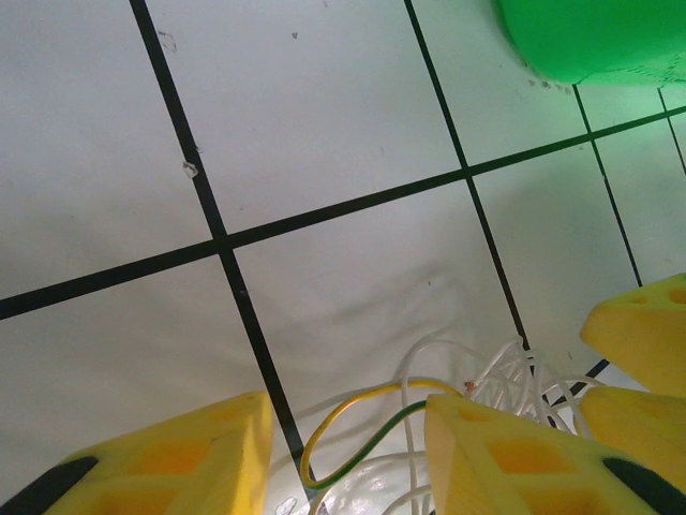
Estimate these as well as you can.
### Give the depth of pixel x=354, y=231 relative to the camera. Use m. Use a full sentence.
In camera coordinates, pixel x=354, y=231 has a depth of 0.133m.

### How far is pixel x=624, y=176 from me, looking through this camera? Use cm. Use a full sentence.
The depth of pixel x=624, y=176 is 22.7cm.

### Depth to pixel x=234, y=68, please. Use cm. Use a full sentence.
The estimated depth of pixel x=234, y=68 from the camera is 12.1cm.

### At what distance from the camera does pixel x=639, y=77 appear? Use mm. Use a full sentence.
From the viewpoint of this photo, pixel x=639, y=77 is 214mm away.

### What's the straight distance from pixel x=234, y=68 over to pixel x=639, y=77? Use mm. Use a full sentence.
Pixel x=639, y=77 lies at a distance from pixel x=234, y=68 of about 208mm.

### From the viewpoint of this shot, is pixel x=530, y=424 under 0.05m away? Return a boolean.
False

